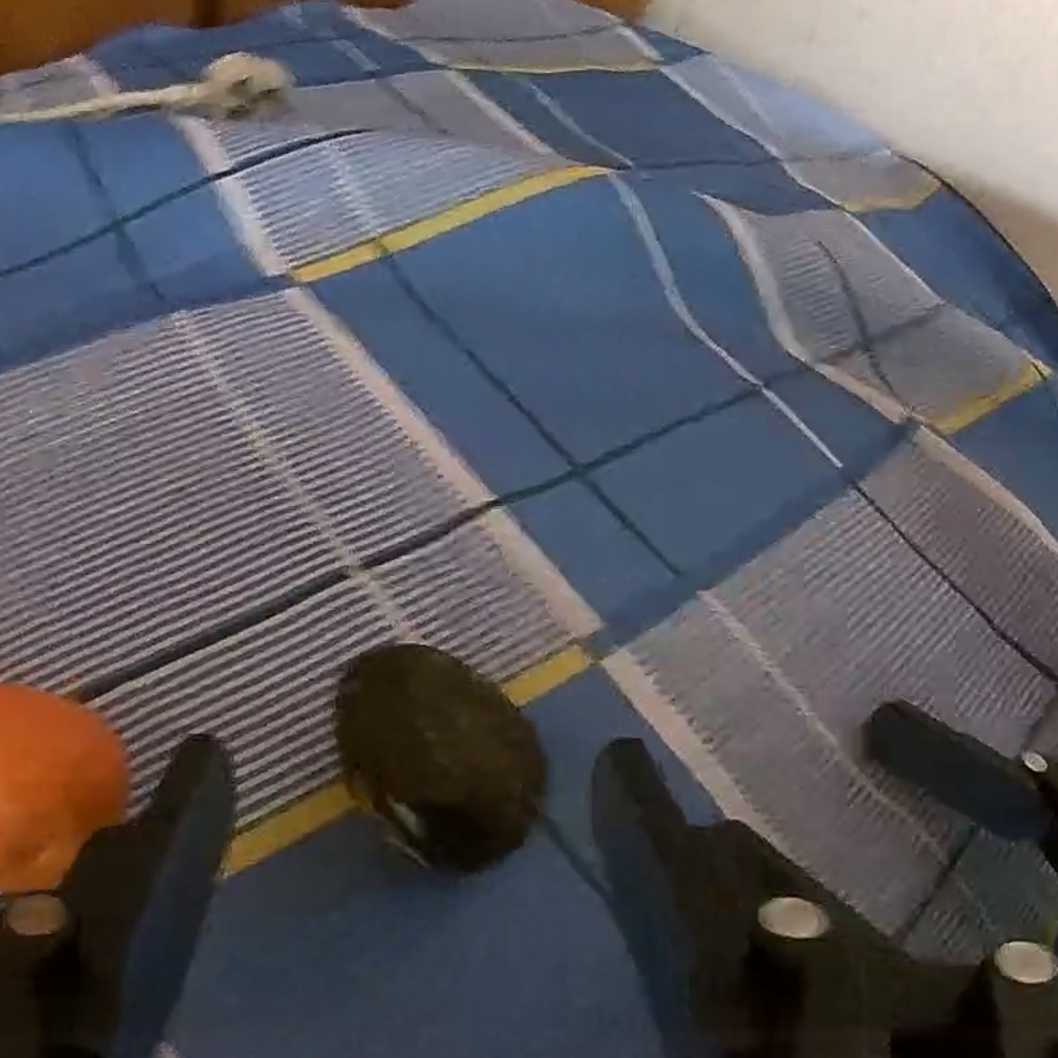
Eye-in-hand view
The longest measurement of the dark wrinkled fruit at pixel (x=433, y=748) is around 49 millimetres.
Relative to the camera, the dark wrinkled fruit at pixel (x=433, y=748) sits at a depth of 151 millimetres.
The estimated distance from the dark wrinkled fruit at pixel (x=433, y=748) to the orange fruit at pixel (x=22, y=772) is 74 millimetres.
